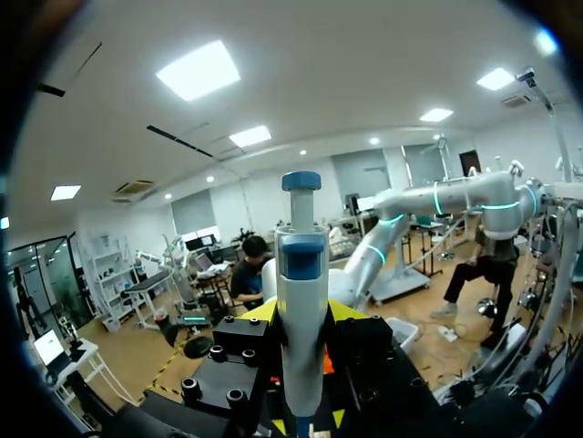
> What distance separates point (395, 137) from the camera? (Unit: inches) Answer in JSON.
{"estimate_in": 162.4}
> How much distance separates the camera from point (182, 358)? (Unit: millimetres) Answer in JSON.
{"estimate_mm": 1561}
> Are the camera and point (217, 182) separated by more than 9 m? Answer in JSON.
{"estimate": false}
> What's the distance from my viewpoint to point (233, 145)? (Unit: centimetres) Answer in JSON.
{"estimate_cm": 303.6}
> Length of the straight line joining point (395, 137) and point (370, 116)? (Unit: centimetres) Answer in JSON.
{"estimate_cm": 166.6}
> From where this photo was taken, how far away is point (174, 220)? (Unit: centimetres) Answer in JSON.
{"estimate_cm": 534.2}
